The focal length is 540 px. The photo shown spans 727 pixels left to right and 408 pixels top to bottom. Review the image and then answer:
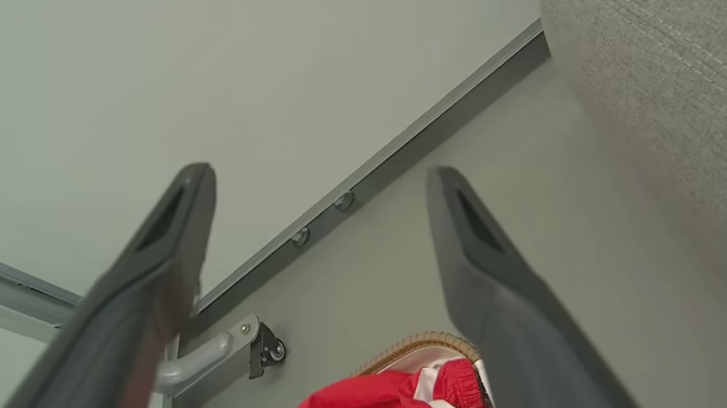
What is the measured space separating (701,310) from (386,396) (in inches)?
10.85

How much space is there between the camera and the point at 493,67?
70.3 cm

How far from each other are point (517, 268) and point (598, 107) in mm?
285

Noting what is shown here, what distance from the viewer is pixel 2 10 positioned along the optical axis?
0.517 metres

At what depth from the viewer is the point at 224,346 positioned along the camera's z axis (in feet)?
2.623

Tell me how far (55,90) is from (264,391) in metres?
0.520

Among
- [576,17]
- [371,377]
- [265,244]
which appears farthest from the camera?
[265,244]

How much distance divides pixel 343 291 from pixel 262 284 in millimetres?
212

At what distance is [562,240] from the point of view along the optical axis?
1.976 feet

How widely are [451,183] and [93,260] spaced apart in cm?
82.6

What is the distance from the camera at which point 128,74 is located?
603mm

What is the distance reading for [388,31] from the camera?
636 millimetres

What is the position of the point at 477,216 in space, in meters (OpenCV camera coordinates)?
(0.019, 0.002, 0.095)

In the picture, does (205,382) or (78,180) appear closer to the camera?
(78,180)

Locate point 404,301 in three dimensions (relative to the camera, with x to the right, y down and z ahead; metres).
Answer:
(0.051, 0.124, 0.711)

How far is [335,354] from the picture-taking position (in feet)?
2.478

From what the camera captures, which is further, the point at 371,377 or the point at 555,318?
the point at 371,377

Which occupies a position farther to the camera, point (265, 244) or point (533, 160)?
point (265, 244)

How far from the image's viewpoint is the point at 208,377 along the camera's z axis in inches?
36.15

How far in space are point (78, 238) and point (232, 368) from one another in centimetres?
32.5

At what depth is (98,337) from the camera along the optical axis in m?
0.071

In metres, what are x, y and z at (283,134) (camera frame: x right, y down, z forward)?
(-0.108, -0.093, 0.710)

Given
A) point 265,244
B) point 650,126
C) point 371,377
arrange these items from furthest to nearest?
point 265,244, point 371,377, point 650,126
